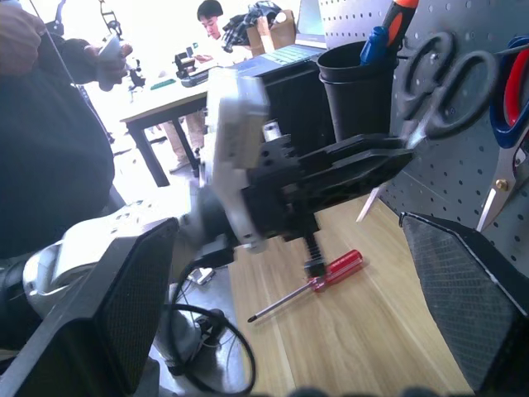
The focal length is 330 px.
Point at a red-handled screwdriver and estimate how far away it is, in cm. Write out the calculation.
Pixel: (399, 22)
Opposite edges: (385, 18), (408, 28)
Apparent size = √((408 − 385)² + (28 − 18)²) = 25 px
Actual size ≈ 2.2 cm
Distance from the camera = focal length × actual size / apparent size = 330 × 2.2 / 25 = 29.0 cm
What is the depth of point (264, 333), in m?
0.405
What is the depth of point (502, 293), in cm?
6.3
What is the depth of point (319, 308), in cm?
41.5
